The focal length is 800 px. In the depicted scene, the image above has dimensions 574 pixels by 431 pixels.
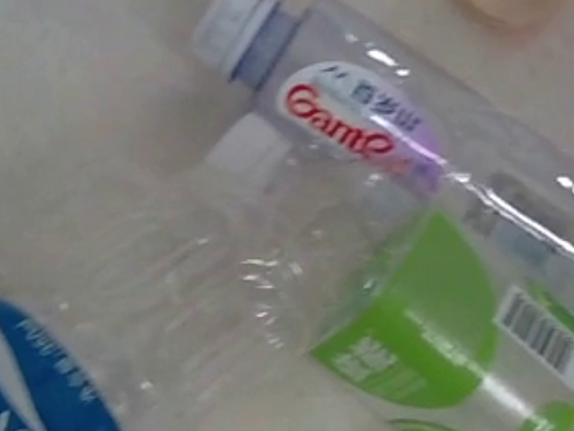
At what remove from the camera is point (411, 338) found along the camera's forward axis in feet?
0.760

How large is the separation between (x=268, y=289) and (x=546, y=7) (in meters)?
0.201

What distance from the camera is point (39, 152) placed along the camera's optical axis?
0.268 meters

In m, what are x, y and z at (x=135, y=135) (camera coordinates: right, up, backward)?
(-0.053, 0.028, -0.286)

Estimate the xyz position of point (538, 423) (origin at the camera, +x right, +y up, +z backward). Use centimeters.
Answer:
(7.4, -6.2, -23.3)

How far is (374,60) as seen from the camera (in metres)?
0.270

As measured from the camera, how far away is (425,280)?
23.6 cm

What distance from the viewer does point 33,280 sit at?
24.9 centimetres

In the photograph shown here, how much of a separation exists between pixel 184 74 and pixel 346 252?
0.352ft

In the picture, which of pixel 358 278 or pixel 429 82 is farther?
pixel 429 82

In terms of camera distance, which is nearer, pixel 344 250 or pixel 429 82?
pixel 344 250

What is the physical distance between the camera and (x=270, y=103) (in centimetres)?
26.8

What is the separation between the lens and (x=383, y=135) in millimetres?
267

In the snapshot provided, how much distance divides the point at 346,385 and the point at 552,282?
0.260ft

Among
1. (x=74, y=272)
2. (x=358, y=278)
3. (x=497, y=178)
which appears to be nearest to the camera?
(x=358, y=278)

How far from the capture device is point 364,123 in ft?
0.872

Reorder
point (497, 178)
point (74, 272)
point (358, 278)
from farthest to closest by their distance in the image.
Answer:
1. point (497, 178)
2. point (74, 272)
3. point (358, 278)

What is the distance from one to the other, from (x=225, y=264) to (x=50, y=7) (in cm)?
12.4

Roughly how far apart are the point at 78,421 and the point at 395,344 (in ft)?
0.321

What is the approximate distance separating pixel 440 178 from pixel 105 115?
11.8 centimetres

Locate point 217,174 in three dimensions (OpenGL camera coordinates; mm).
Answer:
(-22, 12, -252)

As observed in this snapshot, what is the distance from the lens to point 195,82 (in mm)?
305

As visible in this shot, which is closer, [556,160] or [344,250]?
[344,250]
